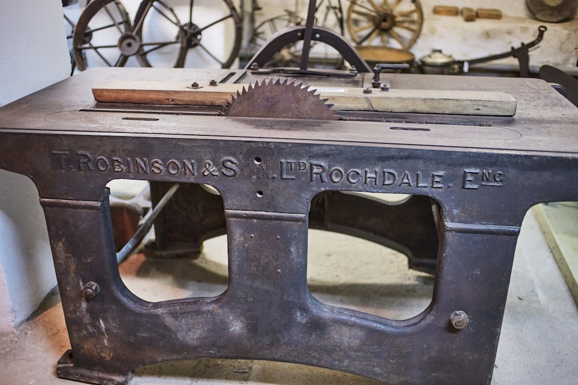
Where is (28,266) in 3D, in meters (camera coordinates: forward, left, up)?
(2.07, 0.97, -0.28)

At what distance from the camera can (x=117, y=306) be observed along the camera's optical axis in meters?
1.69

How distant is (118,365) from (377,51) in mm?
3708

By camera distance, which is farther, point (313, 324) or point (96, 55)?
point (96, 55)

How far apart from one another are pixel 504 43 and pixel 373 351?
163 inches

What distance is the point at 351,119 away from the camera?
1.63 metres

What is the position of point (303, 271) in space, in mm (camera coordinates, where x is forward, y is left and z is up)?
(1569, -40, -223)

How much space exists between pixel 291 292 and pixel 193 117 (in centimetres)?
58

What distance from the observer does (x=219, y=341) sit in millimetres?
1705

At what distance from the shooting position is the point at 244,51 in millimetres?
5266

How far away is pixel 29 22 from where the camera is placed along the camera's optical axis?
194 cm

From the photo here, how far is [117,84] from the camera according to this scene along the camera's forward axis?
1.79m

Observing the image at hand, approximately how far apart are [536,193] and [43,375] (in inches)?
63.7

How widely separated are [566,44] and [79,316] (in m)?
3.81

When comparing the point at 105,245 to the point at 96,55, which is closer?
the point at 105,245

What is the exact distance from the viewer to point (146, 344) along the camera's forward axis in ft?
5.68

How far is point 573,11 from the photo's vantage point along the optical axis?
362 cm

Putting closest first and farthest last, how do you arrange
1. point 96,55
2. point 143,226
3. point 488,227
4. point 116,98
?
point 488,227 < point 116,98 < point 143,226 < point 96,55

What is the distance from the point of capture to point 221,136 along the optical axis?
1.43m

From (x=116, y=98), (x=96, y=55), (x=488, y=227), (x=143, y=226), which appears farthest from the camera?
(x=96, y=55)

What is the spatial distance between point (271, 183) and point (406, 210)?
1039 mm

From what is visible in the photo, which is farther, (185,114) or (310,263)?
(310,263)

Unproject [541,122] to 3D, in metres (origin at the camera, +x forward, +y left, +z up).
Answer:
(1.60, -0.73, 0.20)
